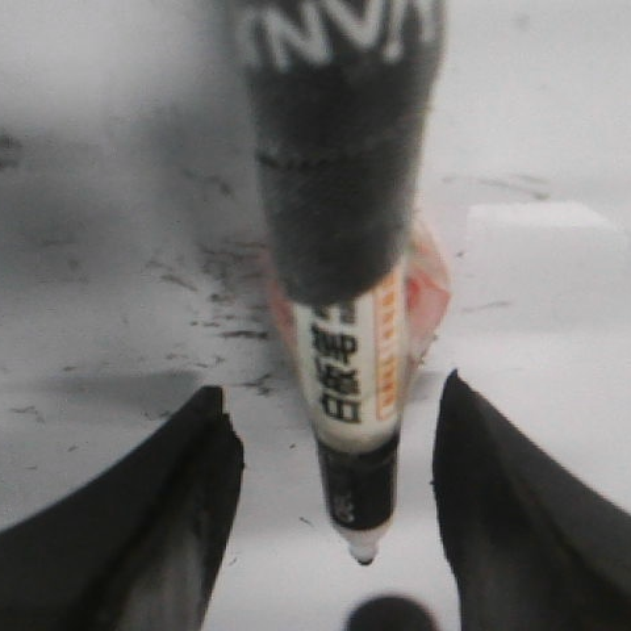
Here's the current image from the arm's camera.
In the end effector's frame, the black marker near [342, 71]'s up/down displacement from the approach line is 2.7 inches up.
